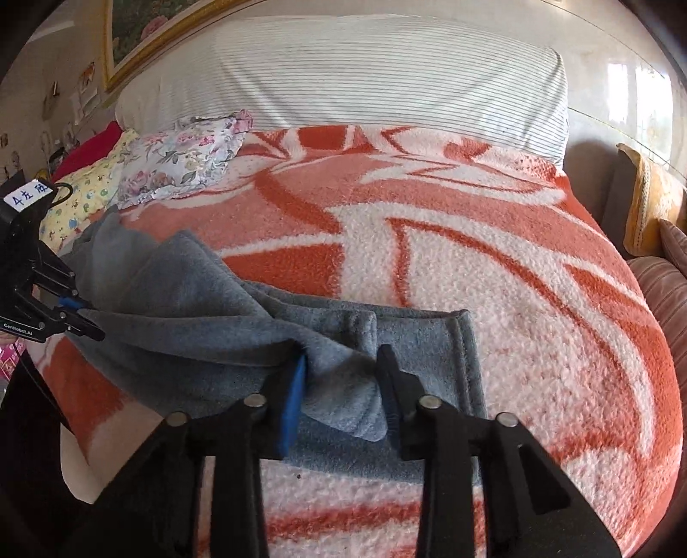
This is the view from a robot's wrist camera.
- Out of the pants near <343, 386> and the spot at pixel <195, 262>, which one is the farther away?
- the spot at pixel <195, 262>
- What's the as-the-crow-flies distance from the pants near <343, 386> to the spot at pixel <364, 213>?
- about 26.4 centimetres
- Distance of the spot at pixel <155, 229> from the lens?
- about 42.4 centimetres
